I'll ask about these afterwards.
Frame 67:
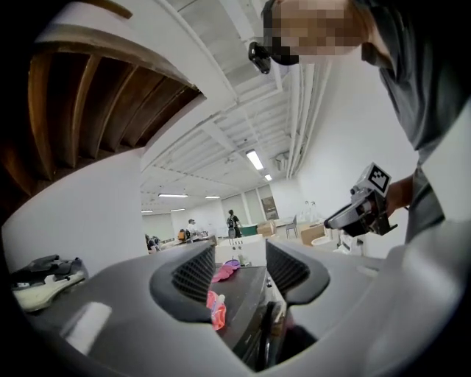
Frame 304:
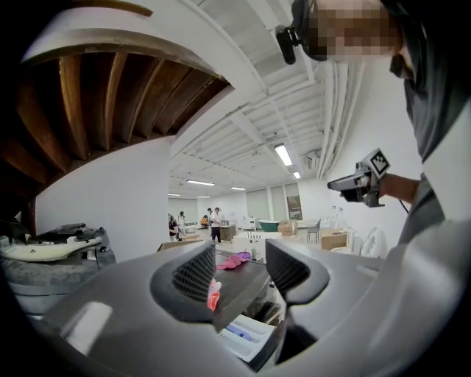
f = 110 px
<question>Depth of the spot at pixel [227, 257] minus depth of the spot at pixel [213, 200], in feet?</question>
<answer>approximately -15.1 ft</answer>
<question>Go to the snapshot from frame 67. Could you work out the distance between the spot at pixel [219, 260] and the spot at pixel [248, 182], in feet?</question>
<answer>approximately 10.8 ft</answer>
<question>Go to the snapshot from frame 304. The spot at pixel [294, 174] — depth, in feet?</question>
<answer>approximately 13.1 ft</answer>
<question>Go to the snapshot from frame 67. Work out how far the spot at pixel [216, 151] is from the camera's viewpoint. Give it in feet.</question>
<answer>approximately 7.5 ft</answer>
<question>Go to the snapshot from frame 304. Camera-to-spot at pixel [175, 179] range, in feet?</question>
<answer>approximately 12.7 ft</answer>
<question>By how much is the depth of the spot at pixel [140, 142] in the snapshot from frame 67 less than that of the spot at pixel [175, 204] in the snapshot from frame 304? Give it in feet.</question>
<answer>11.1 ft</answer>
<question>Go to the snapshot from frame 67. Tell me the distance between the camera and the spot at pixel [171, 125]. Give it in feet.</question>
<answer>approximately 3.6 ft</answer>
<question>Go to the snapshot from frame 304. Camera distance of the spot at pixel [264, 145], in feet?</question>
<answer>approximately 6.4 ft</answer>
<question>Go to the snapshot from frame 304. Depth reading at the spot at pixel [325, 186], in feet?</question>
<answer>approximately 13.2 ft</answer>
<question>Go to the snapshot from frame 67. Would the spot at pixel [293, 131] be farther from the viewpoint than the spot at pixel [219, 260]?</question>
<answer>no</answer>
